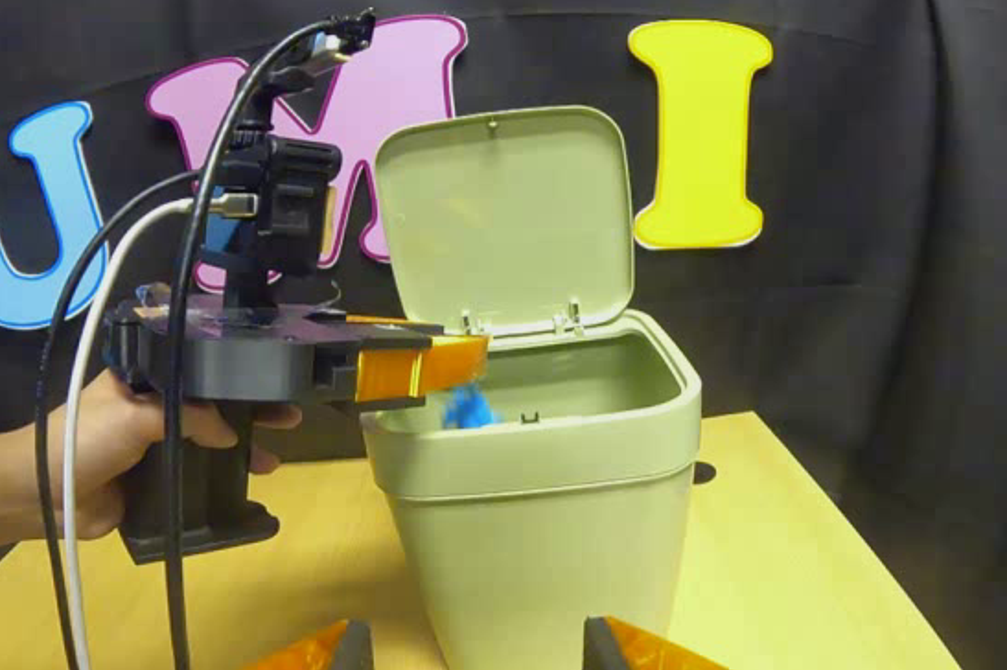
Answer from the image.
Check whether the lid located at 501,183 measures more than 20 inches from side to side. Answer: No.
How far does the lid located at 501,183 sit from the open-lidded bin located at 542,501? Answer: ~10.4 inches.
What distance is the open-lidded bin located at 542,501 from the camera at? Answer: ~12.9 inches.
